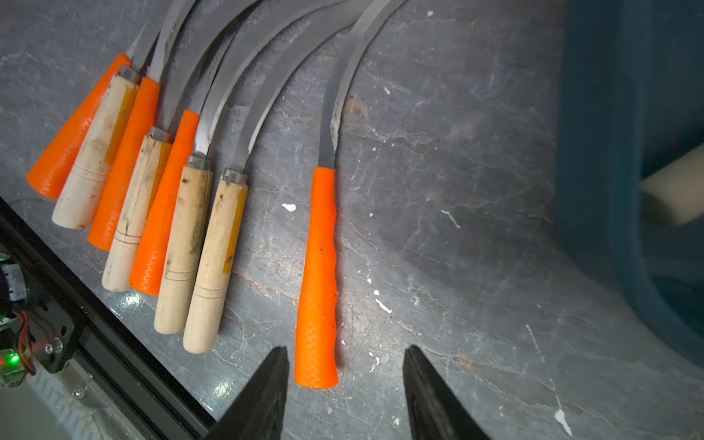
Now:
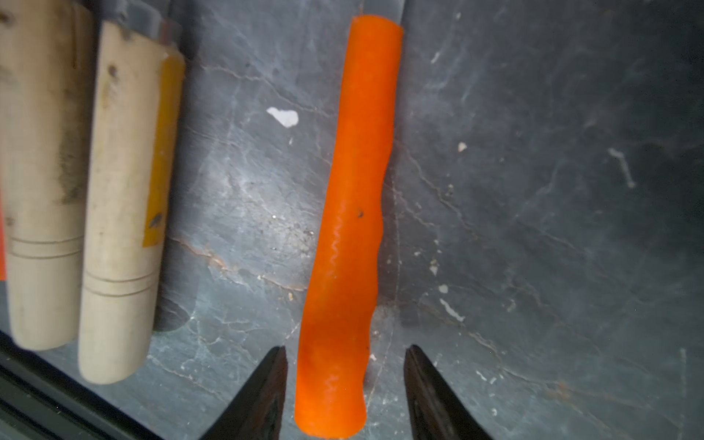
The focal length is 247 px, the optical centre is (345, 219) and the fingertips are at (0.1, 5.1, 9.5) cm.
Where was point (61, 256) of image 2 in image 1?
[184, 280]
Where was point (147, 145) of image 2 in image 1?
[230, 224]
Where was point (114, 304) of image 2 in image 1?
[206, 303]
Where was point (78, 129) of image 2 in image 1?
[201, 220]
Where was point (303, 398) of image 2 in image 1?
[299, 368]
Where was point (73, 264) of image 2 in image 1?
[188, 284]
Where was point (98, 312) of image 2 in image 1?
[198, 307]
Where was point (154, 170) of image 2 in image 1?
[231, 235]
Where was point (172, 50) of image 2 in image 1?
[243, 185]
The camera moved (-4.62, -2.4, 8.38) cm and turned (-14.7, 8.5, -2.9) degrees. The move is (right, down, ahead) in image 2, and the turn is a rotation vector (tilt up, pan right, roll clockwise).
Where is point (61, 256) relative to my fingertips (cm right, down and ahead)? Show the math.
In image 1: (184, 280)
Lens distortion: small
With the camera's turn undone = (184, 280) rotated by (14.7, -8.5, 2.9) degrees = (130, 209)
Shift in x = 130 - 61 = 69 px
Pixels from centre = 130 - 345 = -215 px
Depth = (focal length × move right - pixels from centre × move ahead) / shift = (247 × (-4.62) - (-215) × 8.38) / 69 = (-1141.14 - (-1801.7)) / 69 = 660.56 / 69 = 9.6 cm
Right of the camera ≈ -11.1 cm
Down from the camera ≈ 1.3 cm
Offset = (right, down, depth) - fingertips = (-11.1, 1.3, 9.6) - (0.1, 5.1, 9.5) = (-11.2, -3.8, 0.1) cm
Between the fingers? no
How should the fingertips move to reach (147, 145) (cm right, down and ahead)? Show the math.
In image 1: (230, 224)
Lens distortion: small
With the camera's turn undone = (230, 224) rotated by (14.7, -8.5, 2.9) degrees = (178, 149)
Shift in x = 178 - 147 = 31 px
Pixels from centre = 178 - 345 = -167 px
Depth = (focal length × move right - pixels from centre × move ahead) / shift = (247 × (-4.62) - (-167) × 8.38) / 31 = (-1141.14 - (-1399.46)) / 31 = 258.32 / 31 = 8.3 cm
Right of the camera ≈ -6.6 cm
Down from the camera ≈ -2.3 cm
Offset = (right, down, depth) - fingertips = (-6.6, -2.3, 8.3) - (0.1, 5.1, 9.5) = (-6.7, -7.4, -1.2) cm
Between the fingers? no
